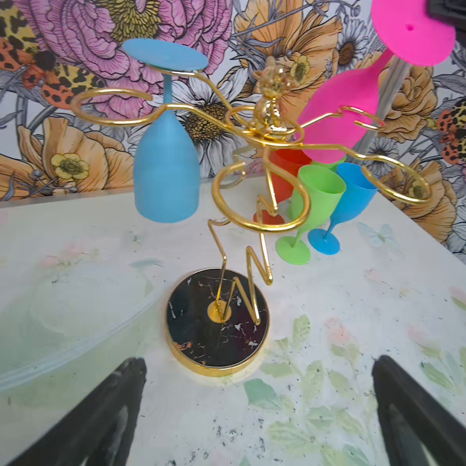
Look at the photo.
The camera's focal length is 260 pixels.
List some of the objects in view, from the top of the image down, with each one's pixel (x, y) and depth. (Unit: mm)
1. gold wine glass holder: [262, 125], 208 mm
2. blue plastic goblet: [166, 169], 286 mm
3. green plastic goblet: [325, 188], 487 mm
4. blue plastic goblet: [359, 192], 459 mm

